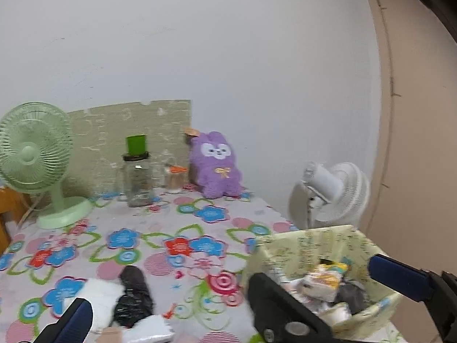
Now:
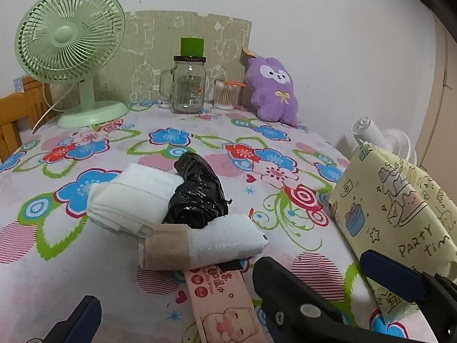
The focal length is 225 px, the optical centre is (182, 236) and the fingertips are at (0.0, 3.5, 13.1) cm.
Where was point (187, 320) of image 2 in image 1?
out of view
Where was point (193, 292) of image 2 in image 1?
out of view
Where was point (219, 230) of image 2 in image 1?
[141, 329]
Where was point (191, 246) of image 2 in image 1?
[123, 341]
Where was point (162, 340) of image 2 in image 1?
out of view
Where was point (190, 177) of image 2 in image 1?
[124, 291]
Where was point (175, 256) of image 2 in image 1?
out of view
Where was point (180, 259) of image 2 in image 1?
out of view
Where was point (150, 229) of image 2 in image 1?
[102, 329]
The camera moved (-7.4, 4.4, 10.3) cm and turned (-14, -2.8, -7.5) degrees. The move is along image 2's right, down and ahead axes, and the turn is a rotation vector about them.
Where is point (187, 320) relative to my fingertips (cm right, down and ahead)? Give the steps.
In image 1: out of view, so can't triangulate
Estimated depth ≈ 14.1 cm
Right of the camera ≈ 0.3 cm
Down from the camera ≈ 5.5 cm
From the fingertips = (right, down, depth) − fingertips = (0.3, 5.5, 14.1) − (0.0, 3.5, 13.1) = (0.3, 2.0, 1.0) cm
Would the fingertips close on that exact spot? no
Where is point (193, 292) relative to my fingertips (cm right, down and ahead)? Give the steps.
In image 1: out of view, so can't triangulate
Estimated depth ≈ 14.6 cm
Right of the camera = (x − centre x) × depth ÷ focal length = (193 − 182) × 14.6 ÷ 225 = 0.7 cm
Down from the camera = (y − centre y) × depth ÷ focal length = (292 − 236) × 14.6 ÷ 225 = 3.6 cm
From the fingertips = (right, down, depth) − fingertips = (0.7, 3.6, 14.6) − (0.0, 3.5, 13.1) = (0.7, 0.1, 1.5) cm
Would the fingertips close on that exact spot? maybe
